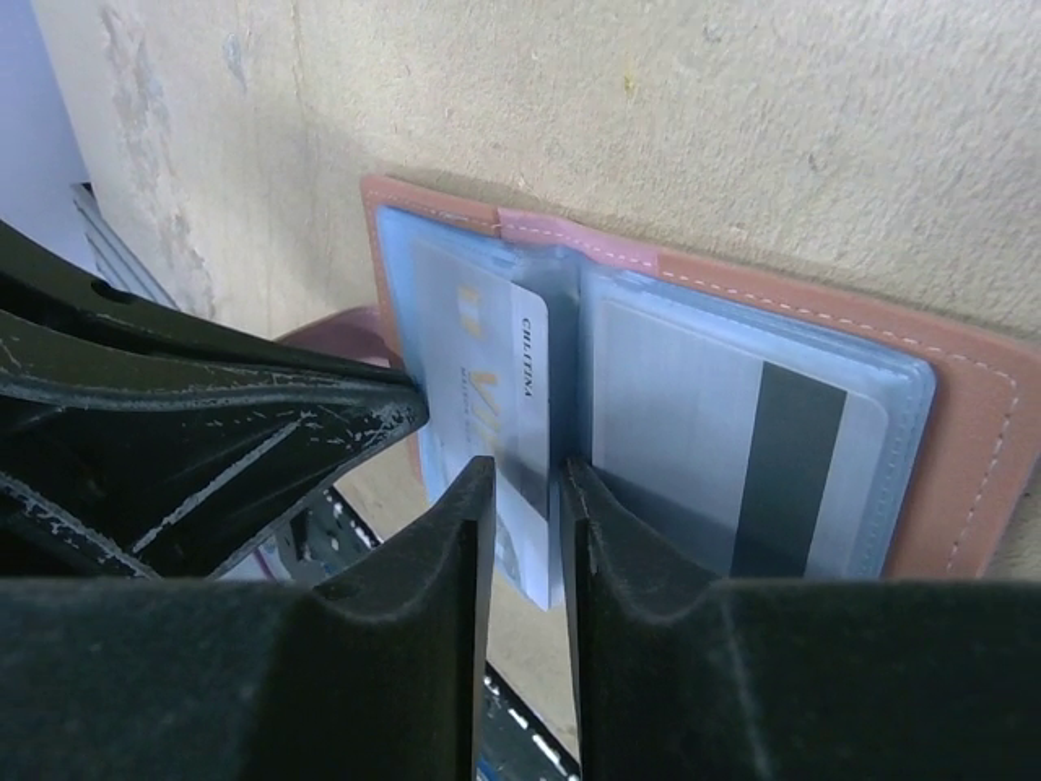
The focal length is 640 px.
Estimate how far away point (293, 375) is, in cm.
15.7
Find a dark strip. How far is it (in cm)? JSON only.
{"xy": [801, 407], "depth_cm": 9.5}
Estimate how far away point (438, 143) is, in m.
0.15
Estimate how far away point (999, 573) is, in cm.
9.0
